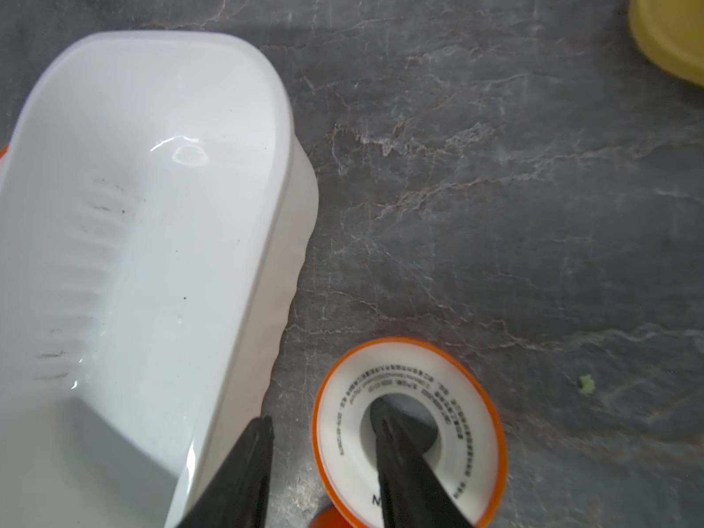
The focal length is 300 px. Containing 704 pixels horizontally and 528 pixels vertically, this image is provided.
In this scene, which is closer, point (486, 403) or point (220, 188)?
point (486, 403)

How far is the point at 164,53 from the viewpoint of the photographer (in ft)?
0.407

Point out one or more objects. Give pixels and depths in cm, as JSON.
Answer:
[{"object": "orange white-faced spool", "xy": [466, 414], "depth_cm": 11.5}, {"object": "storage box", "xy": [115, 229], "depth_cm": 18.3}]

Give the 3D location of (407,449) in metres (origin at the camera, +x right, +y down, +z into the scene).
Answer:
(0.014, 0.045, 0.079)

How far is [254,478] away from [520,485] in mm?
112

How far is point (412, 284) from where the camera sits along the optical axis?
147 millimetres

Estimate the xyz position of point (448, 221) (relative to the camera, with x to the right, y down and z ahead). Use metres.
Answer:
(0.045, -0.019, 0.146)

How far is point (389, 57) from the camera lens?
164 mm

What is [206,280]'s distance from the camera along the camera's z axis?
0.170 m

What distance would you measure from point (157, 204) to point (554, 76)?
23.0cm

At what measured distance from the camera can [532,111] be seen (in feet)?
0.472

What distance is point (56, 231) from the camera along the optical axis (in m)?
0.156

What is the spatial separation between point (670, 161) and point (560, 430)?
10.8 centimetres

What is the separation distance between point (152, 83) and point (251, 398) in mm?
157

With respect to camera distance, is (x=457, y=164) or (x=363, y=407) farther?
(x=457, y=164)

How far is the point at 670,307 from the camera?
0.124 m

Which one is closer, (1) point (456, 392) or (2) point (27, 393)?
(1) point (456, 392)

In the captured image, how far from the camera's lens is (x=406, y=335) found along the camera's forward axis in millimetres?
145
